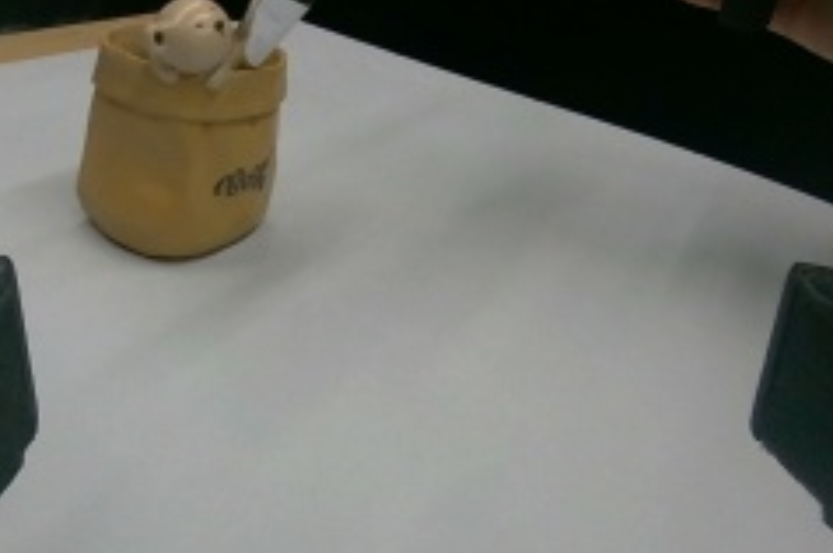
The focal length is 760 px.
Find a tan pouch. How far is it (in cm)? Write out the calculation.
Pixel: (176, 173)
Edge pixels: (89, 132), (275, 161)
Apparent size = sqrt((275 - 89)**2 + (161 - 132)**2) = 188 px
True size ~ 7.6 cm
Distance from the camera = focal length * true size / apparent size = 760 * 7.6 / 188 = 30.7 cm
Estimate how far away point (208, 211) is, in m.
0.307
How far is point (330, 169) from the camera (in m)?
0.429
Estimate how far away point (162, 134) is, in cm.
28.8
